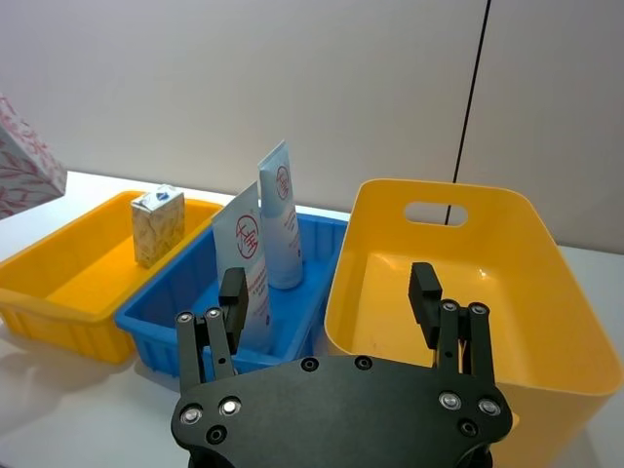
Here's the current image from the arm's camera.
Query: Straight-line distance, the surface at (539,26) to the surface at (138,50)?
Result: 59.1 centimeters.
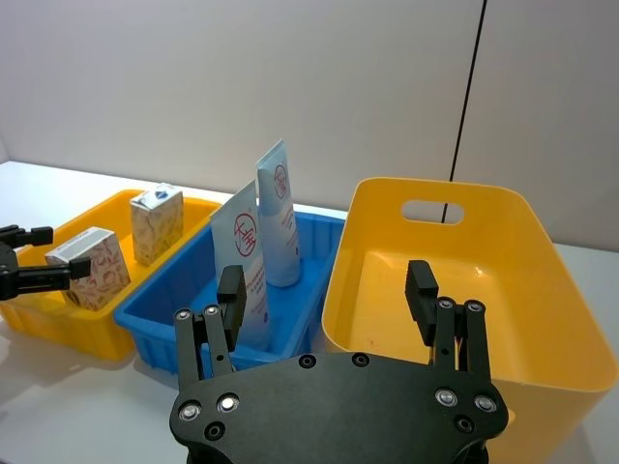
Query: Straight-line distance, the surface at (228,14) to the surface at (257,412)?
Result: 59.5 centimeters.
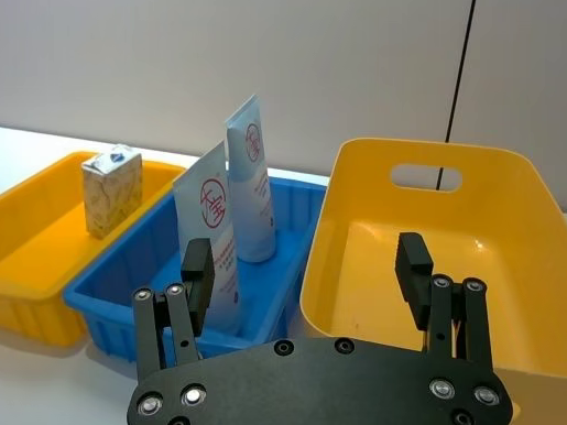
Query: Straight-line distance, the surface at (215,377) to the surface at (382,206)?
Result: 39.5 centimeters.
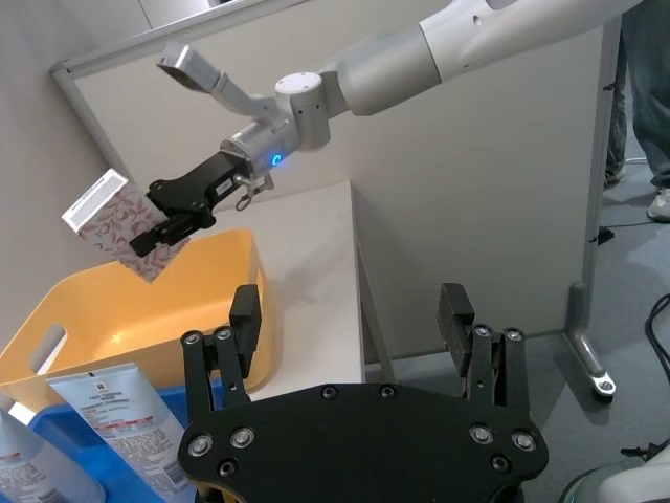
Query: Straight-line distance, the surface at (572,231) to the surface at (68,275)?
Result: 102.5 centimeters.
